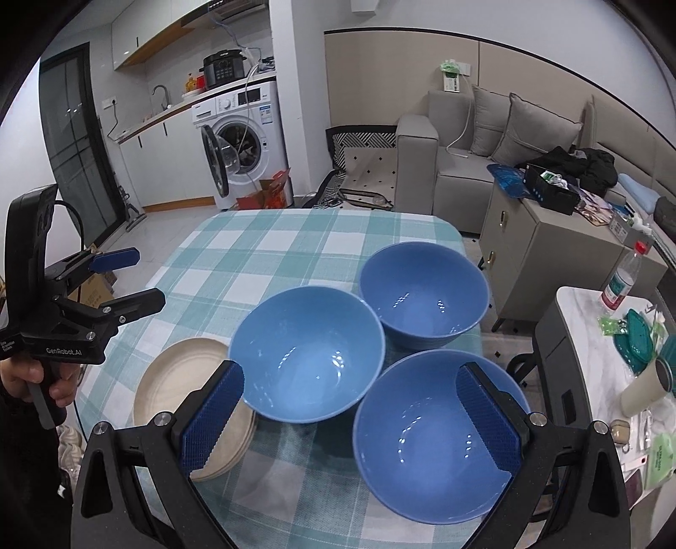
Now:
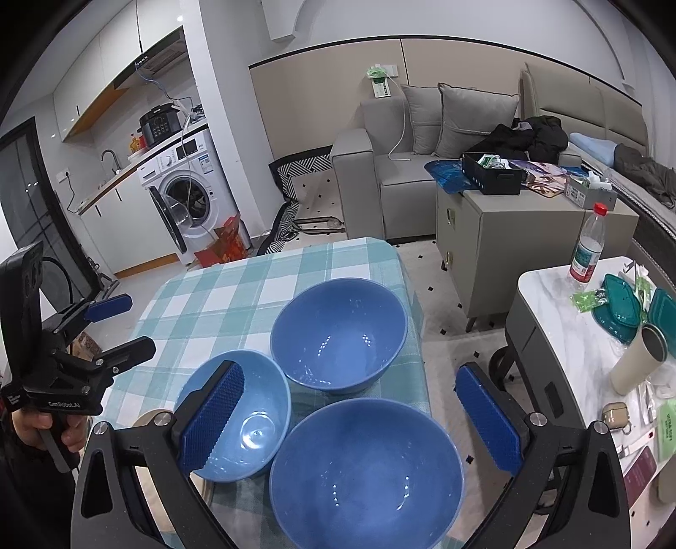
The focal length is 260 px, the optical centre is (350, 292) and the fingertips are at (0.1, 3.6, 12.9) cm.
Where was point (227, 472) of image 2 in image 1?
[276, 410]
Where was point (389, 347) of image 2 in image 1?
[466, 316]
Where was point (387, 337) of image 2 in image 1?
[464, 307]
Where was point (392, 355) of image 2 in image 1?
[470, 324]
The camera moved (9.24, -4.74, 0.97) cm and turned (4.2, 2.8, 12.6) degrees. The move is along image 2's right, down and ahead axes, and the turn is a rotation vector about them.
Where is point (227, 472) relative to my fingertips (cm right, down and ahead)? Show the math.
Match in image 1: (276, 410)
Lens distortion: too large to triangulate
Depth ≈ 22.1 cm
Right of the camera ≈ -14.2 cm
Down from the camera ≈ 20.8 cm
Offset = (right, down, depth) - fingertips = (-14.2, 20.8, 22.1) - (0.1, 3.6, 12.9) = (-14.3, 17.2, 9.2) cm
Between the fingers? no
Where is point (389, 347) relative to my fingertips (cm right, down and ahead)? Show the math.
Match in image 1: (466, 316)
Lens distortion: too large to triangulate
Depth ≈ 31.1 cm
Right of the camera = (x - centre x) × depth / focal length = (389 - 350) × 31.1 / 260 = 4.7 cm
Down from the camera = (y - centre y) × depth / focal length = (347 - 292) × 31.1 / 260 = 6.6 cm
Offset = (right, down, depth) - fingertips = (4.7, 6.6, 31.1) - (0.1, 3.6, 12.9) = (4.6, 3.0, 18.2) cm
Between the fingers? no
